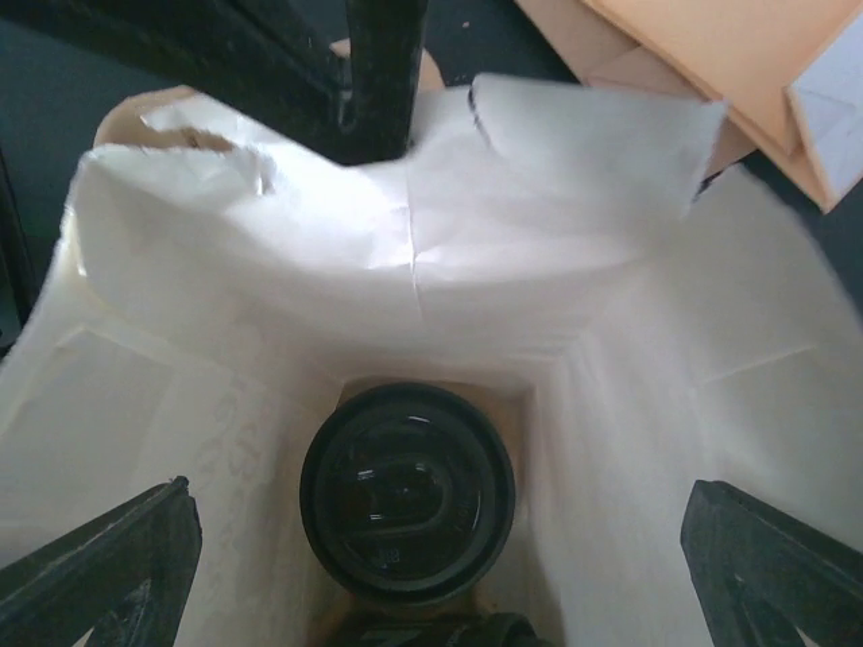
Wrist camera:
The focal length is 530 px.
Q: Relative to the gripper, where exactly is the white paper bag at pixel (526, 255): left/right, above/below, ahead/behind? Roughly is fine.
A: 0.02 m to the right / 0.03 m up / 0.06 m forward
